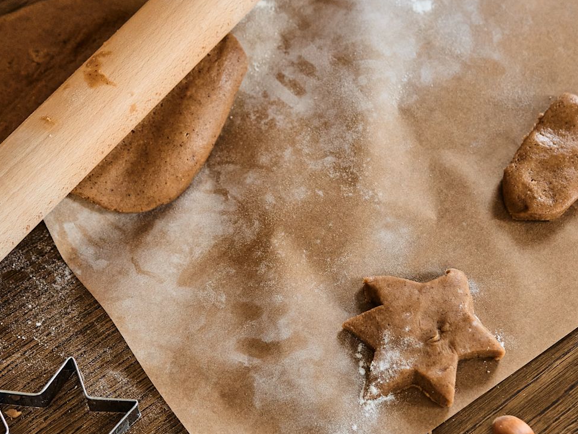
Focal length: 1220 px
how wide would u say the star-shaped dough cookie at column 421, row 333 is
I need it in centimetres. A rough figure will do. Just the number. 7
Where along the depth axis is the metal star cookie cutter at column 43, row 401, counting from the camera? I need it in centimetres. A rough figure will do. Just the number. 58
